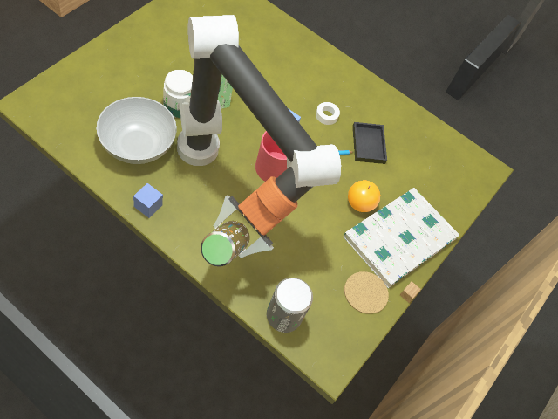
Question: How far do you reckon the can at column 225, row 243 is from the book at column 400, row 236, in m? Use a full sentence.
Answer: In the real scene, the can at column 225, row 243 and the book at column 400, row 236 are separated by 0.45 m, point to point.

Question: Checking: how far is the can at column 225, row 243 from my camera right now, in m? Use a full sentence.
Answer: The can at column 225, row 243 has a depth from the camera of 1.17 m.

Question: From the camera, how far is the spot at column 374, row 205, in m? Use a full sentence.
Answer: The z-distance from the camera to the spot at column 374, row 205 is 1.44 m.

Question: The bowl at column 136, row 129 closer than 0.81 m to the lens?
Answer: No

